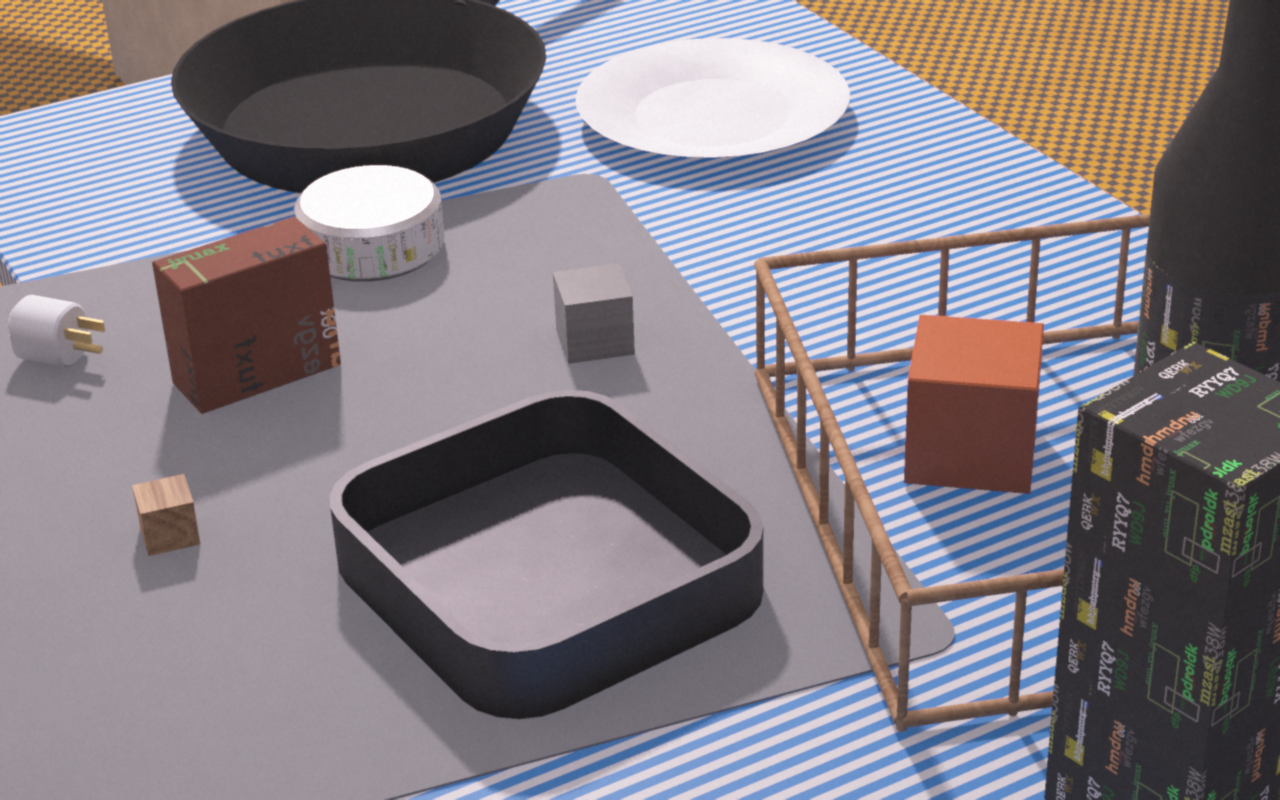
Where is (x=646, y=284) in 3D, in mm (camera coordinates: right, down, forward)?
(4, -66, 1290)

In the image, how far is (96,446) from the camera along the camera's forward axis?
116.9cm

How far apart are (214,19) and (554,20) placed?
43.09 inches

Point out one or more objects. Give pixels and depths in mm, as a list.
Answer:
- cube (166, 514): 1079 mm

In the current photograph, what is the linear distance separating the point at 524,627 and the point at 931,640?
0.602ft

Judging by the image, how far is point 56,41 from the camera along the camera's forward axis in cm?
320.9

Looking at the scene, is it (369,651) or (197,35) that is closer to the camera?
(369,651)

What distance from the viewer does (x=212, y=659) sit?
40.18 inches

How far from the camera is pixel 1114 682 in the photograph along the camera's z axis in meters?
0.867

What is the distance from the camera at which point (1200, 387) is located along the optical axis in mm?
831

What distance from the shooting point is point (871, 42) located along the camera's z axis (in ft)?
10.225

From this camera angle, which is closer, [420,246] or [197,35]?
[420,246]

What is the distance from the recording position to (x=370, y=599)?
104.4cm

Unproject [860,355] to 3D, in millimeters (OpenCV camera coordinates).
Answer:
(117, -24, 1204)

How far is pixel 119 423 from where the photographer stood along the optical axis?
1.186m

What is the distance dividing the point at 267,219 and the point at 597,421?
1.121 ft

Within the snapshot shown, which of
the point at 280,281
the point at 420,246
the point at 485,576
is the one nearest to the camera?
the point at 485,576

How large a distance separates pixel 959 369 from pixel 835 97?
1.347 ft
